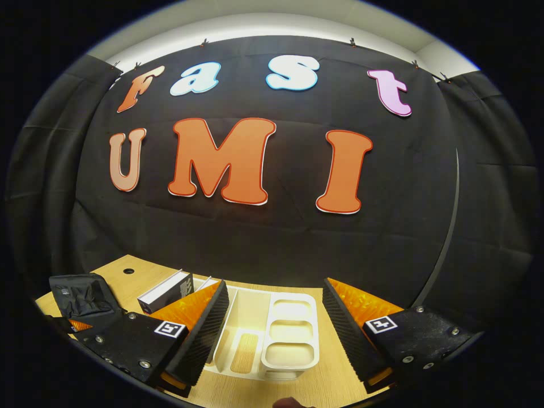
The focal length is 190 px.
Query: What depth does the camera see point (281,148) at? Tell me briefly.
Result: Close to 20.3 inches.
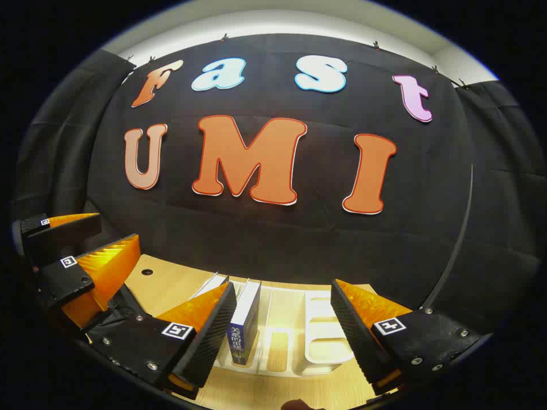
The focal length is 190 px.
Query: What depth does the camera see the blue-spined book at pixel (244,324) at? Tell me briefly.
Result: Close to 8.5 inches.
